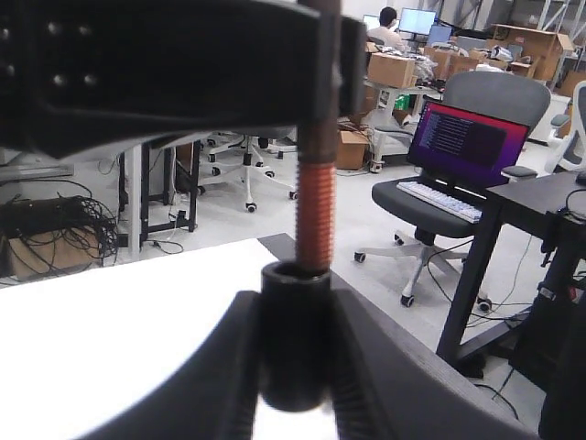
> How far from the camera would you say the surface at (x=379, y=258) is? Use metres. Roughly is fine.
2.3 metres
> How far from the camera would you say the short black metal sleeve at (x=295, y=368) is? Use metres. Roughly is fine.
0.1 metres
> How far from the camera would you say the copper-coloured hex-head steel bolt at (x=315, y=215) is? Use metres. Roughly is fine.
0.1 metres
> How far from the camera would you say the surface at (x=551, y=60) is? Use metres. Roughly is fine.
3.7 metres
